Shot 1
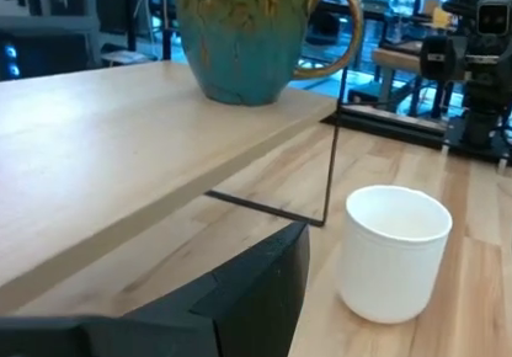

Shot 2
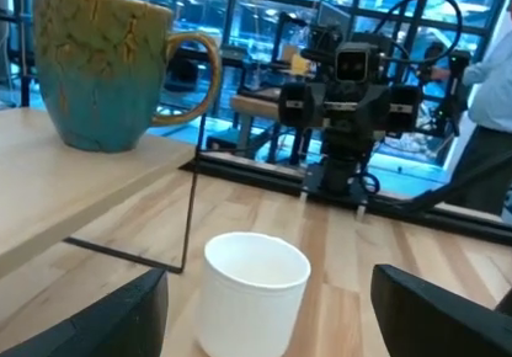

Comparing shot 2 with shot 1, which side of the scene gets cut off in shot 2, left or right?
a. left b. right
a
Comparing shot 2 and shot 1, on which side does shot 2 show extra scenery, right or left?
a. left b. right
b
